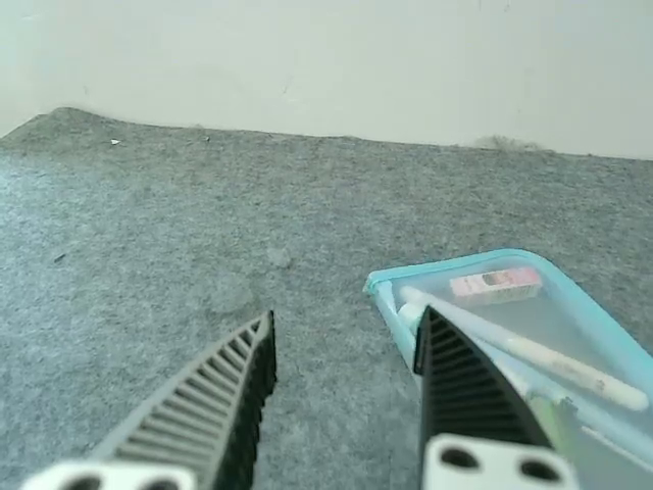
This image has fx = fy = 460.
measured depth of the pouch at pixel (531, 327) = 26.0 centimeters
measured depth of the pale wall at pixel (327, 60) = 38.4 centimeters
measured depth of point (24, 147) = 40.7 centimeters
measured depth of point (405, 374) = 24.2 centimeters
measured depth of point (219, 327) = 26.5 centimeters
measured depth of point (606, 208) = 33.1 centimeters
